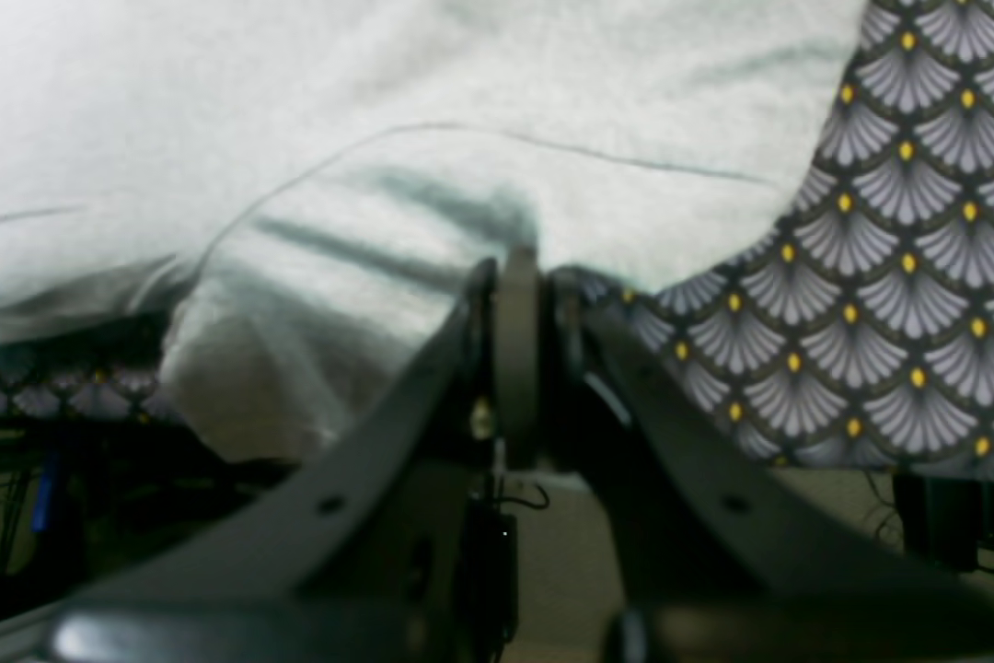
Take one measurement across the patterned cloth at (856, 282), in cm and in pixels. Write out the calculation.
Physical span: about 14.8 cm
Endpoints: (856, 55), (856, 466)
Span in the image = 466 - 55 = 411 px
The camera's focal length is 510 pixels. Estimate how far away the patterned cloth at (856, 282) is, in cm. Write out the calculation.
Depth = focal length * physical span / span in the image = 510 * 14.8 / 411 = 18.4 cm
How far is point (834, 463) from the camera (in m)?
0.176
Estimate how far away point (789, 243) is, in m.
0.183
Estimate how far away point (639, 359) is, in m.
0.087
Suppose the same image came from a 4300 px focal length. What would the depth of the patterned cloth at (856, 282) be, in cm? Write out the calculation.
Depth = focal length * physical span / span in the image = 4300 * 14.8 / 411 = 154.8 cm
